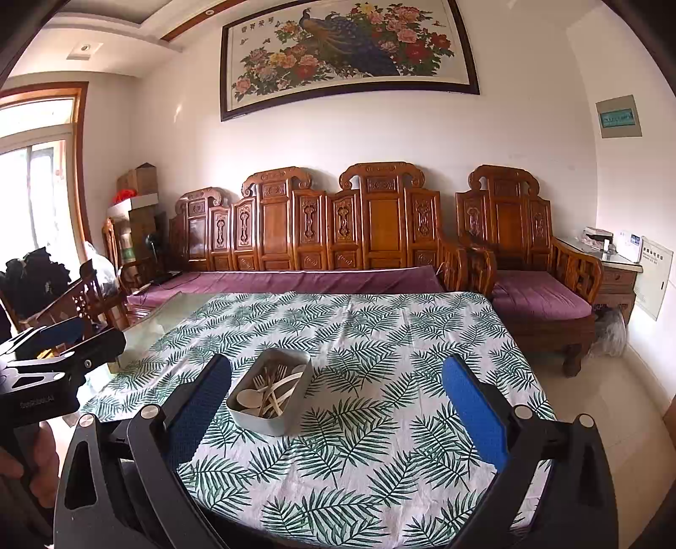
Q1. Along the viewing direction, how far away is pixel (x=297, y=340) in centimeters? A rough figure will do.
A1. Its depth is about 71 centimeters.

Q2. Where along the depth axis is pixel (x=294, y=68), counting from the camera in centimeters? A rough figure will do.
A2. 130 centimeters, roughly.

Q3. Length of the straight line joining pixel (x=297, y=340) and pixel (x=294, y=68) in centimeters? A rough figure will do.
A3. Close to 174 centimeters.

